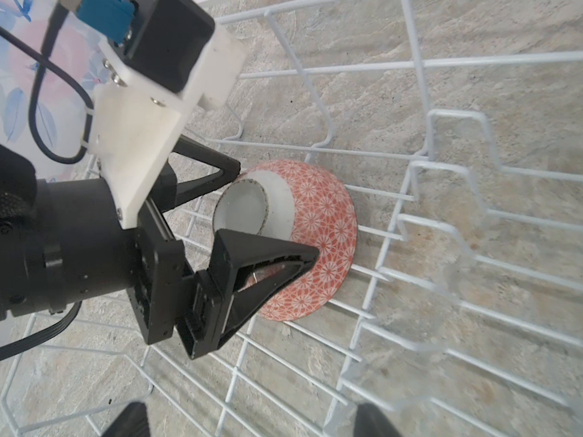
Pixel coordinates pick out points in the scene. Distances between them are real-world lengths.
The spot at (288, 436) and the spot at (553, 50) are 30 cm apart.
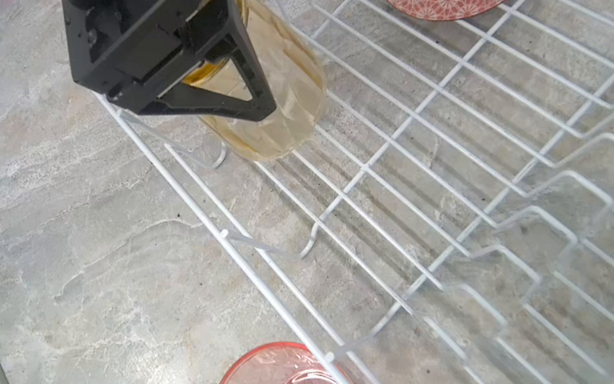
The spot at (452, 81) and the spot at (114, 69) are 27 cm apart.
